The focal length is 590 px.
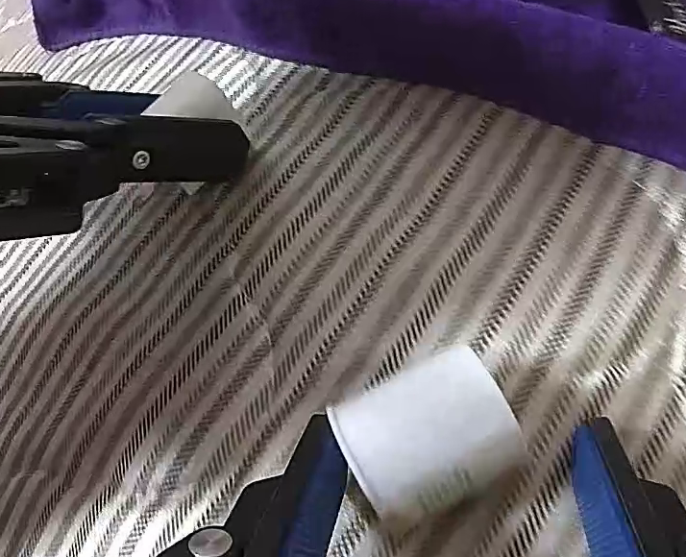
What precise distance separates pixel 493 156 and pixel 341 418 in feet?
0.295

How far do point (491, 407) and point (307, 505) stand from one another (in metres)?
0.038

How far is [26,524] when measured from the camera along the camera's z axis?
150 mm

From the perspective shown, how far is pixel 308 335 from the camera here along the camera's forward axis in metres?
0.151

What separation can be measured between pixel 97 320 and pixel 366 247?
0.089 metres

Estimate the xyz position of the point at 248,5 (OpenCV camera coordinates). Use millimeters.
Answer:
(-37, -97, 195)

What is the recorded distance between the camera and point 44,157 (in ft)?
0.363

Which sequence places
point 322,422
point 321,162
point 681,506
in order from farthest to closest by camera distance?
point 321,162, point 322,422, point 681,506

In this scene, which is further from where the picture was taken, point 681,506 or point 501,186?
point 501,186

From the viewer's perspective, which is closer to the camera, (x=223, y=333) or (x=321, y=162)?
(x=223, y=333)

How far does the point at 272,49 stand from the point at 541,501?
0.176 meters

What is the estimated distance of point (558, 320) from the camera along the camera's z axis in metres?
0.132

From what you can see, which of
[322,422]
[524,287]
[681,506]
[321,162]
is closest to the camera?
[681,506]

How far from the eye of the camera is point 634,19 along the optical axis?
159 mm

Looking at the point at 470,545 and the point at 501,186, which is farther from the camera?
the point at 501,186

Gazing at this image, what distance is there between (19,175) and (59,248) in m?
0.104

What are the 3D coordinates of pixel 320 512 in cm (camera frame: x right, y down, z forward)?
(-0.5, 4.0, 9.6)

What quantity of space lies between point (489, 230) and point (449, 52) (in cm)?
5.5

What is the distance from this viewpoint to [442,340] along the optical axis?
139mm

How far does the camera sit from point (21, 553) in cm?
14.7

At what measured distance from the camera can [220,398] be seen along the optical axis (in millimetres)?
150

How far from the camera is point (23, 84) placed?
0.168 m

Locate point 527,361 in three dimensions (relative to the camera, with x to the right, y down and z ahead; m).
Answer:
(0.042, 0.019, 0.130)
